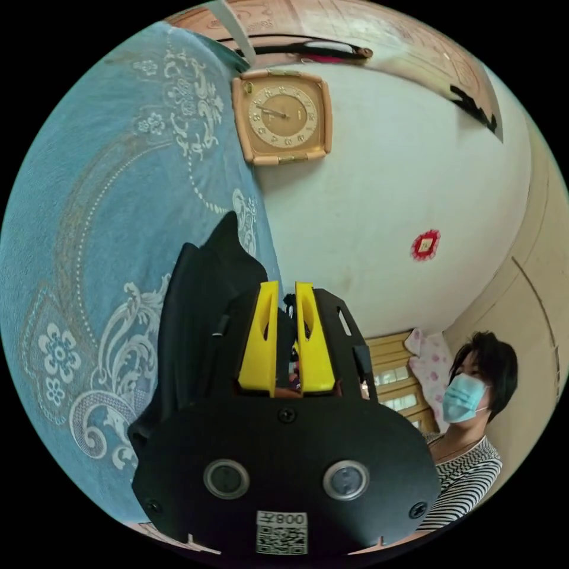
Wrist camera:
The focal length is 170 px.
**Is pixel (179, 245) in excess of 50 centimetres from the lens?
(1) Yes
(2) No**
(2)

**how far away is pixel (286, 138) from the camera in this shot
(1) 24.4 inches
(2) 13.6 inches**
(1)

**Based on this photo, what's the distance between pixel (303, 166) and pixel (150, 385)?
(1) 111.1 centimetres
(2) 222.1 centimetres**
(1)

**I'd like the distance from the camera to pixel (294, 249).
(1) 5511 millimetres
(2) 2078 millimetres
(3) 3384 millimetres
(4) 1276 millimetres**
(4)

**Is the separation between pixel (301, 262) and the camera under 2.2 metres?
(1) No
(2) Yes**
(2)

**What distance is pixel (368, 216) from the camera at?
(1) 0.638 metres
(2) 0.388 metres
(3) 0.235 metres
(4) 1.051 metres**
(4)

